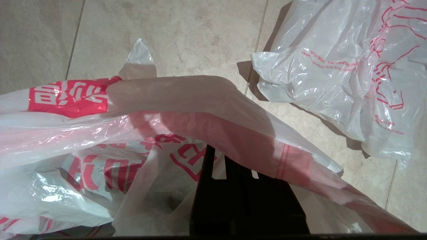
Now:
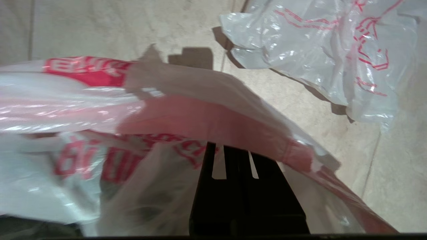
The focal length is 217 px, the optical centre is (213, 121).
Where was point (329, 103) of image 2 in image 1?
[345, 138]
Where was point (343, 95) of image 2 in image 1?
[360, 131]
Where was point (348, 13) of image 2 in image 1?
[367, 58]
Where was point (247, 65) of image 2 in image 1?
[271, 99]
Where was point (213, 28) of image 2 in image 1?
[238, 63]
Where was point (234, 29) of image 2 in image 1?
[263, 66]
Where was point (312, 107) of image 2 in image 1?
[328, 140]
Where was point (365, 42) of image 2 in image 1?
[381, 84]
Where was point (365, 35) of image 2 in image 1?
[381, 77]
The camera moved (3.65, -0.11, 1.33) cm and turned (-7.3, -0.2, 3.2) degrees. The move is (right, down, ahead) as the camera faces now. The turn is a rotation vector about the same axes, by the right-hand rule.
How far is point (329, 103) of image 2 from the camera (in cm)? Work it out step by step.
In image 1: (345, 138)
Lens distortion: small
Without the rotation = (345, 138) rotated by (7.3, 0.2, -3.2) degrees = (346, 103)
Disparity in x = 346 − 329 = 17 px
Pixels from centre = 346 − 213 = 133 px
Depth = (focal length × move right − pixels from centre × move ahead) / disparity = (217 × 3.65 − 133 × 1.33) / 17 = (792.05 − 176.89) / 17 = 615.16 / 17 = 36.2 cm
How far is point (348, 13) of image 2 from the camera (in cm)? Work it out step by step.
In image 1: (367, 58)
Lens distortion: small
Without the rotation = (367, 58) rotated by (7.3, 0.2, -3.2) degrees = (371, 17)
Disparity in x = 371 − 348 = 23 px
Pixels from centre = 371 − 213 = 158 px
Depth = (focal length × move right − pixels from centre × move ahead) / disparity = (217 × 3.65 − 158 × 1.33) / 23 = (792.05 − 210.14) / 23 = 581.91 / 23 = 25.3 cm
